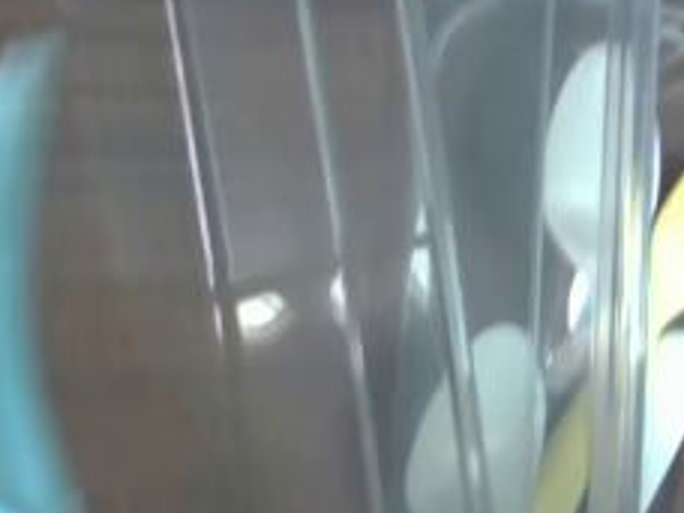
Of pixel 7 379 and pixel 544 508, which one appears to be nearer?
pixel 7 379

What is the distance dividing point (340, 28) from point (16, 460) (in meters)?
0.144

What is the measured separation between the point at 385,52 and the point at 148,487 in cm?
13.4

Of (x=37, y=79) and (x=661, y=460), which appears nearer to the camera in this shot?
(x=37, y=79)

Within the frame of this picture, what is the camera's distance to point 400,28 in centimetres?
28.2

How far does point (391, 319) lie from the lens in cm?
27.3

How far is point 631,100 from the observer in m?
0.286

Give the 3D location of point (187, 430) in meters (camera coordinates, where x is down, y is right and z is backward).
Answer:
(0.045, -0.040, -0.245)

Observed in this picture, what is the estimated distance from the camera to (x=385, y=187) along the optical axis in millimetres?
275

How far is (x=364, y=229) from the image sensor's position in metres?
0.272

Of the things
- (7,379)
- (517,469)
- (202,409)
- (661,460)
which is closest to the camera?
(7,379)

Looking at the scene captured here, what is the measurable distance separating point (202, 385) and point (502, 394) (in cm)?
8.2

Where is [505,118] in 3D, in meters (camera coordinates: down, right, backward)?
(-0.038, 0.044, -0.288)

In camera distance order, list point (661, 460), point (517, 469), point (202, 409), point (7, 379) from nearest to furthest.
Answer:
point (7, 379) → point (202, 409) → point (517, 469) → point (661, 460)

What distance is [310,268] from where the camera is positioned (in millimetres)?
265

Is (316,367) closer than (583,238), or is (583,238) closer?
(316,367)

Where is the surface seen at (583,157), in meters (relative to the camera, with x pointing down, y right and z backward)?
(-0.026, 0.064, -0.281)

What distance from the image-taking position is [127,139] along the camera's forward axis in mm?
247

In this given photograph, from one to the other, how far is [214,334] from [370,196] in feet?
0.192

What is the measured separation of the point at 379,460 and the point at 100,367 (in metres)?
0.081

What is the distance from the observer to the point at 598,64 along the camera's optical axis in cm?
28.2

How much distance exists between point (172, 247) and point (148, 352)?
0.028 meters

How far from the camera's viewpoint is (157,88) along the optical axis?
25.2 cm
